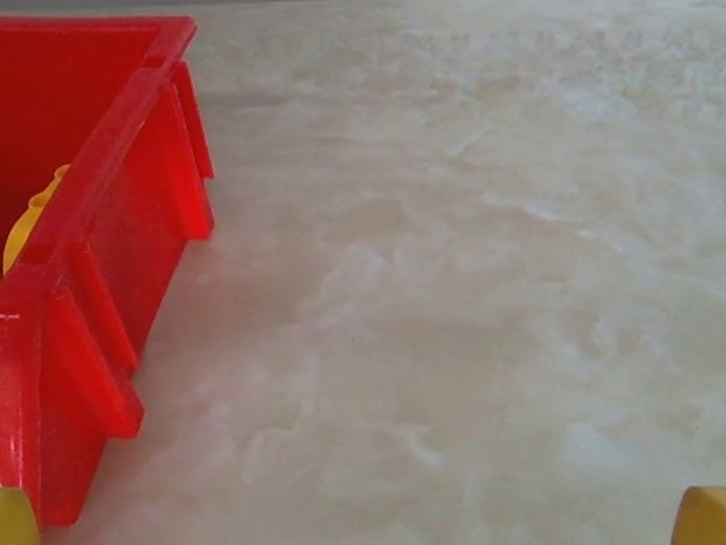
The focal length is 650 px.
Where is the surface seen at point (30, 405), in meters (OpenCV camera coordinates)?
(-0.077, 0.031, 0.148)

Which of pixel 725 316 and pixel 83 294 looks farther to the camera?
pixel 725 316

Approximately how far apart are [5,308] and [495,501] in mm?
138

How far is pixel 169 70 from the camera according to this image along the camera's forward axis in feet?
0.68

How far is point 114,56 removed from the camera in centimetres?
23.7

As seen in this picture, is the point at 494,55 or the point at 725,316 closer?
the point at 725,316

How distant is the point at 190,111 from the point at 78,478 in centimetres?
12.5

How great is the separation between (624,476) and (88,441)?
0.517 ft

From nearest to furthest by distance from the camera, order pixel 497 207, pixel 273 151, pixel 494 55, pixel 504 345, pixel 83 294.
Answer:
pixel 83 294
pixel 504 345
pixel 497 207
pixel 273 151
pixel 494 55

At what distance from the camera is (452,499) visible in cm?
18.6

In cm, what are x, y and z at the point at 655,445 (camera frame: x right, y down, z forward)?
(8.8, 5.2, 19.6)

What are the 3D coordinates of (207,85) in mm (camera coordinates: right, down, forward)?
(-85, -102, 352)

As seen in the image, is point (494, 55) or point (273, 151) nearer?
point (273, 151)

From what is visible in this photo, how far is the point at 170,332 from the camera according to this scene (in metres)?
0.23

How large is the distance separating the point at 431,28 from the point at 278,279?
0.22 meters

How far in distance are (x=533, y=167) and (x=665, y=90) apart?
0.10m

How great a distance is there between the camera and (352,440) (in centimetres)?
20.0

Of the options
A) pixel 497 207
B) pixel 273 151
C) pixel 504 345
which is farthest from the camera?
pixel 273 151

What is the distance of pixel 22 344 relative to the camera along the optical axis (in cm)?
14.6

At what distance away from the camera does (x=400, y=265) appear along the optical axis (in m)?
0.25

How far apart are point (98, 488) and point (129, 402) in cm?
2.6

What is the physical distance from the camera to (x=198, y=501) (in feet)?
0.61

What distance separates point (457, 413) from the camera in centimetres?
20.5
